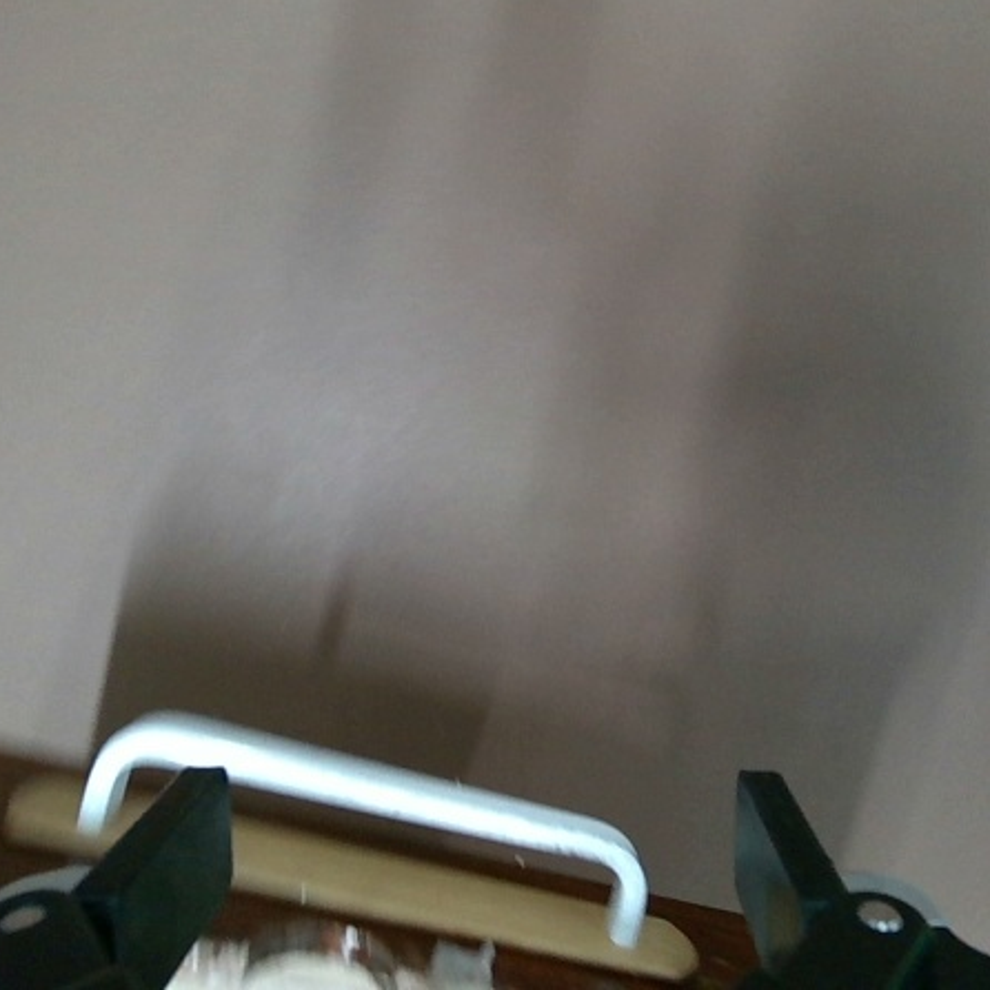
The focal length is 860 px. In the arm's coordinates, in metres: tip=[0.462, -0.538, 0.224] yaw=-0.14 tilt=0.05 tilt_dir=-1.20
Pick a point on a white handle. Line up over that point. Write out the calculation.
White handle: pixel (160, 740)
Spot straight below the gripper: (505, 536)
Gap right in the picture: about -0.100 m
Gap up in the picture: about -0.028 m
Picture right, in the arm's axes = (cos(yaw), sin(yaw)) = (cos(-0.14), sin(-0.14)) = (0.990, -0.140)
Picture up, in the arm's axes = (-sin(yaw), cos(yaw)) = (0.140, 0.990)
Move = gap right * picture right + gap up * picture up = -0.100 * (0.990, -0.140) + (-0.028) * (0.140, 0.990) = (-0.103, -0.014) m
Goal = tip + move = (0.462, -0.538) + (-0.103, -0.014) = (0.359, -0.552) m
Distance to move = sqrt((-0.103)^2 + (-0.014)^2) = 0.104 m
Lined up before moving (within 0.02 m)? 0.104 >= 0.02, so no
